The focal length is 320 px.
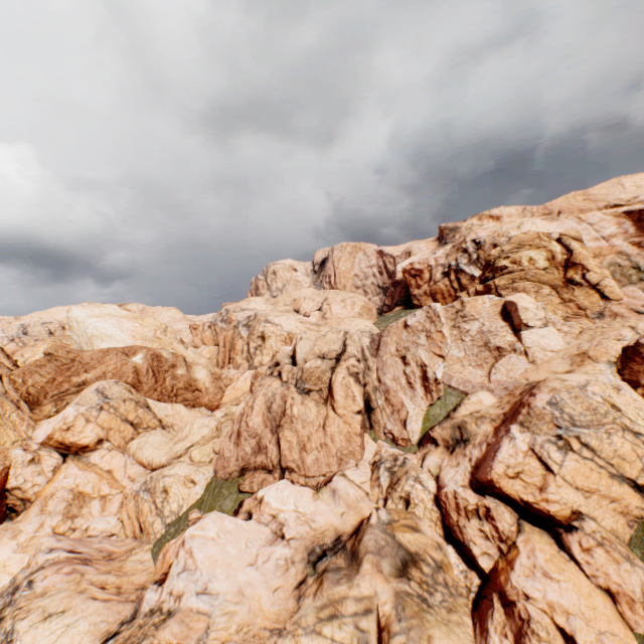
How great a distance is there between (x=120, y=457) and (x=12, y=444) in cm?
904

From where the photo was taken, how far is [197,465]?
25.4 metres

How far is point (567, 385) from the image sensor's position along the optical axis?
13.6 m

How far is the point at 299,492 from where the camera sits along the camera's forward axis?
17188 millimetres

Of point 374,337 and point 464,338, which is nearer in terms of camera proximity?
point 464,338

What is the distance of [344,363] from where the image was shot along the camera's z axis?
2105cm

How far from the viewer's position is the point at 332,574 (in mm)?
12289

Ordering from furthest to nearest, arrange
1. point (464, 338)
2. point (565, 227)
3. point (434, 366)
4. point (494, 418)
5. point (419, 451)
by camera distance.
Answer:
point (565, 227)
point (464, 338)
point (434, 366)
point (419, 451)
point (494, 418)

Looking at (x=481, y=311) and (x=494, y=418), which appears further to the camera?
(x=481, y=311)

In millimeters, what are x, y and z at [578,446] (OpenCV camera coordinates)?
(9475, 4598, 11914)

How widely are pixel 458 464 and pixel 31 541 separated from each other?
31615 millimetres

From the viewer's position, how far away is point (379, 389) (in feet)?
70.1

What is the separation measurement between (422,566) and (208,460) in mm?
19751

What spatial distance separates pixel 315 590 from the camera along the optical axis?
1185 centimetres

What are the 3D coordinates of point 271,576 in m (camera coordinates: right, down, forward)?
(-2.07, 10.34, 13.11)

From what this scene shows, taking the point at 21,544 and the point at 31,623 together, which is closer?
the point at 31,623

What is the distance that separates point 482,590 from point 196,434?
28549 millimetres

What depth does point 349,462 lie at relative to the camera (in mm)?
18469

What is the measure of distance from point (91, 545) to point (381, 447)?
21079 mm

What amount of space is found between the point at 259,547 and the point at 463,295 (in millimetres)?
21282

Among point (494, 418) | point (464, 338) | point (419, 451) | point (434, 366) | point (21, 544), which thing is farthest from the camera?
point (21, 544)

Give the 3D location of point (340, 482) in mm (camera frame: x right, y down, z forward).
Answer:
(971, 8372, 16797)

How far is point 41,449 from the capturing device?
3031 centimetres
